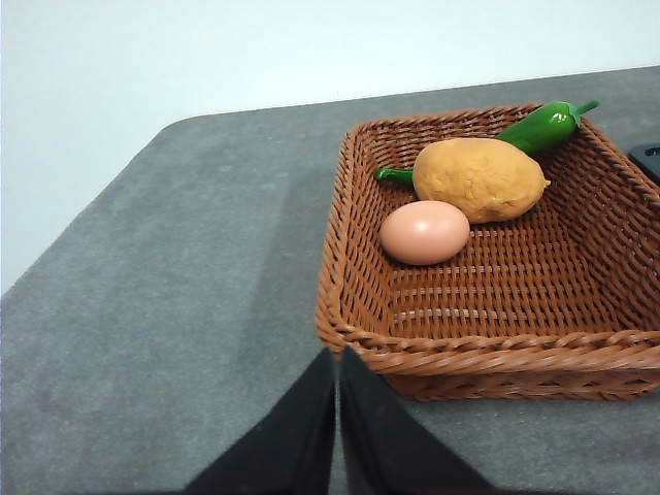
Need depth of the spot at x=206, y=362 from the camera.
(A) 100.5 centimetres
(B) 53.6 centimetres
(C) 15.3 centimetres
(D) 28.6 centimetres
(D) 28.6 centimetres
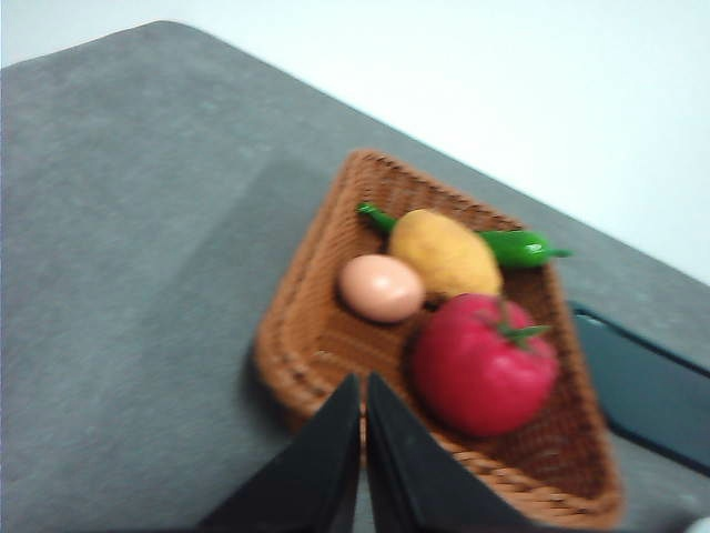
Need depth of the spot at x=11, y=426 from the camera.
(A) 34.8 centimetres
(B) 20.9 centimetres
(B) 20.9 centimetres
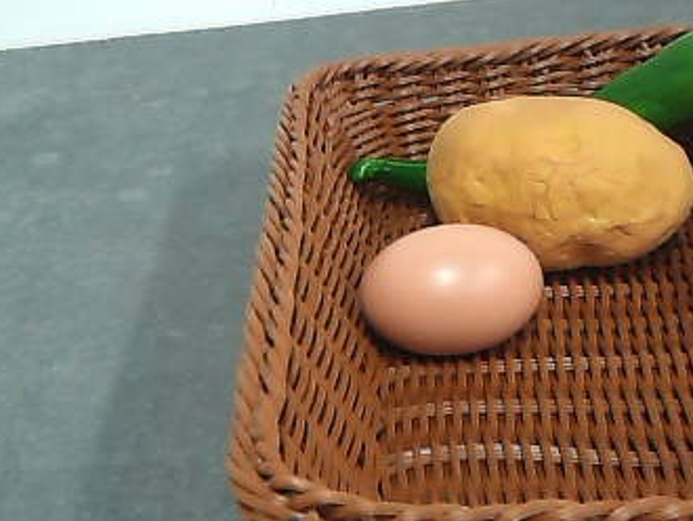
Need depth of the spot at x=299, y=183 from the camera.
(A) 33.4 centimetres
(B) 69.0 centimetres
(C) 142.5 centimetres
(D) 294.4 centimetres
(A) 33.4 centimetres
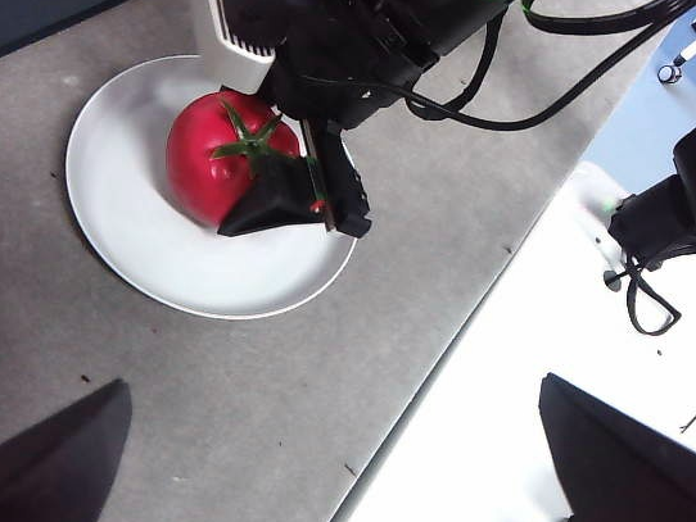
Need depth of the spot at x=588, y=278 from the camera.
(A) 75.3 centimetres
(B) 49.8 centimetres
(B) 49.8 centimetres
